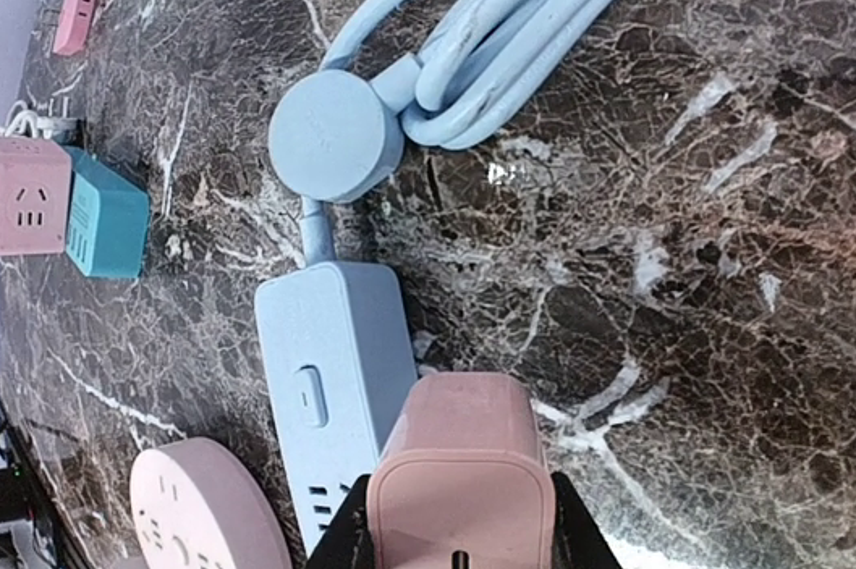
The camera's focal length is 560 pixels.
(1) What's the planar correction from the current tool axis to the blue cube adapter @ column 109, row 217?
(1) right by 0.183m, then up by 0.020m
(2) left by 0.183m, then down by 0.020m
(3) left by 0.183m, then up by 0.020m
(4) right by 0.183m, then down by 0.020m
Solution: (2) left by 0.183m, then down by 0.020m
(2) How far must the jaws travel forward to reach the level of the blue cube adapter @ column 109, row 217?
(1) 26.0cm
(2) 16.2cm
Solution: (2) 16.2cm
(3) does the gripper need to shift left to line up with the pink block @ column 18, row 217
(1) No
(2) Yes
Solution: (2) Yes
